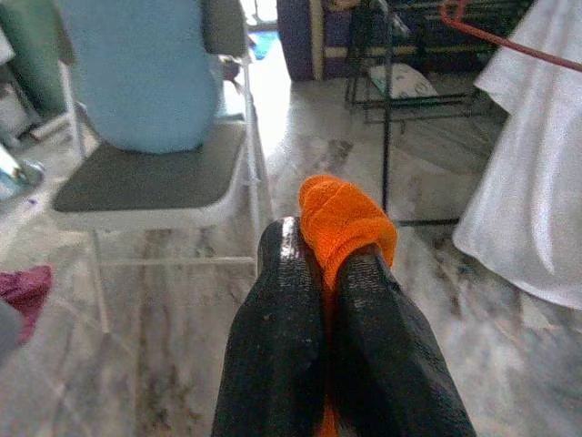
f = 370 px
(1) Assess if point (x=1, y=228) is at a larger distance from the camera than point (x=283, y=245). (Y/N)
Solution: Y
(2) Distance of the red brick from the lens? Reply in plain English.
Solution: The camera can't see the red brick from here.
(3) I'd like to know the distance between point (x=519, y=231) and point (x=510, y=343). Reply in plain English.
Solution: My estimate is 11.3 inches.
